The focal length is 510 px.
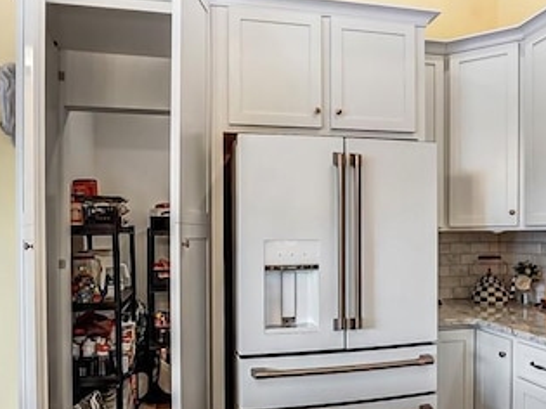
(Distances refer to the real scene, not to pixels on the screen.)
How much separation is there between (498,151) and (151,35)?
1915 millimetres

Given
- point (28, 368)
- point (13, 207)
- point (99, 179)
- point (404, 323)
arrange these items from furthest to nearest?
point (99, 179)
point (13, 207)
point (404, 323)
point (28, 368)

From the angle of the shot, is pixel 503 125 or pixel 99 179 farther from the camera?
pixel 99 179

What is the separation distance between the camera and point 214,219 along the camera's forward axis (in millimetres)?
2200

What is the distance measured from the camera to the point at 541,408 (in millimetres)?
2079

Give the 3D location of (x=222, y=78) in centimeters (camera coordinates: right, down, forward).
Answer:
(-21, -55, 233)

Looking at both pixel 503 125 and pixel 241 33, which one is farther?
pixel 503 125

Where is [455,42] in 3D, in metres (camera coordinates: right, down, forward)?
(1.04, -0.91, 2.90)

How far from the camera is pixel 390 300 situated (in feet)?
7.24

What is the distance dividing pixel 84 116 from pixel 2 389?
1652mm

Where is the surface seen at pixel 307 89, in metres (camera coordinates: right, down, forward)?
(0.17, -0.52, 2.40)

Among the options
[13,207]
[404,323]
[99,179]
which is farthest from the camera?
[99,179]

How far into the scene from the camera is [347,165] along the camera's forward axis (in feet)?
7.14

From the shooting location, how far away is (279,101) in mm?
2375

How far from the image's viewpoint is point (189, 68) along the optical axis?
76.6 inches

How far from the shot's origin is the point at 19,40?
205 centimetres

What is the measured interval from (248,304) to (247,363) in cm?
25

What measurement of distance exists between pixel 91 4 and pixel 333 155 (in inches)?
46.2

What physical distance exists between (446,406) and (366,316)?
802 millimetres

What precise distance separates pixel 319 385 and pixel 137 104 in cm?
173

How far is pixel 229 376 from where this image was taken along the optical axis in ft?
7.25

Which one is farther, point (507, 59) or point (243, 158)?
point (507, 59)

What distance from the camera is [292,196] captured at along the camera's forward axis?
84.1 inches
